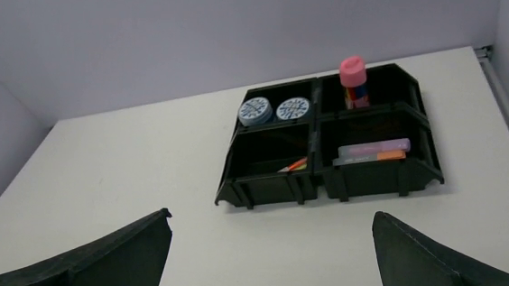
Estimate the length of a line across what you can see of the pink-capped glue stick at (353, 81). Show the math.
Actual span ≈ 3.9 cm
Edges: (341, 84), (365, 80)
Span in the image = √((365 - 341)² + (84 - 80)²) = 24 px
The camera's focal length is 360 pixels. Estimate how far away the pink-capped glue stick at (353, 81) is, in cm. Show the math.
Distance = focal length × actual span / span in the image = 360 × 3.9 / 24 = 58.5 cm
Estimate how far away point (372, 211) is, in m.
0.54
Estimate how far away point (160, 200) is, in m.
0.68
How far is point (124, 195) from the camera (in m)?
0.72
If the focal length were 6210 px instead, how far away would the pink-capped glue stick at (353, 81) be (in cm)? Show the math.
Distance = focal length × actual span / span in the image = 6210 × 3.9 / 24 = 1009.1 cm
